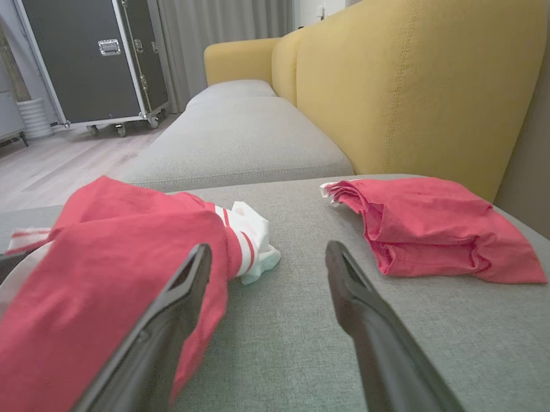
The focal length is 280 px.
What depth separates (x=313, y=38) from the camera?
3.759 feet

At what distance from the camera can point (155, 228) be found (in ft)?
0.580

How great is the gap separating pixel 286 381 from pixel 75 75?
289.8 cm

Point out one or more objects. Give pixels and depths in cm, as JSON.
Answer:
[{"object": "garment", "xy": [115, 262], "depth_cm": 15.7}]

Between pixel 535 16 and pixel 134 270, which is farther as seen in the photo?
pixel 535 16

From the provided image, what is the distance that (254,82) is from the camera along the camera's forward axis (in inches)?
92.41

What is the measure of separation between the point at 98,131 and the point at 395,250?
3137mm

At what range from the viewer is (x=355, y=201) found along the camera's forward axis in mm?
287

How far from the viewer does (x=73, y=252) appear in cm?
15.1

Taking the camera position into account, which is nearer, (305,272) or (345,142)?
(305,272)

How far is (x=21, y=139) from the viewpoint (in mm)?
2725

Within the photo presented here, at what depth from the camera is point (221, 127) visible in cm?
86.7

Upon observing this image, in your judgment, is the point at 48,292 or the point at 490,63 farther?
the point at 490,63

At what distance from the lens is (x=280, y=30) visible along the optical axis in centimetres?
331.9

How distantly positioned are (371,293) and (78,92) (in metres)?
2.952

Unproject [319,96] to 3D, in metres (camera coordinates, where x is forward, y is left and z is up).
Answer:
(1.046, -0.157, 0.390)

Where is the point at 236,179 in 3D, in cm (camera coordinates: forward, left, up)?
(63.0, 8.5, 5.7)

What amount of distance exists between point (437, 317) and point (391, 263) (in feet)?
0.183
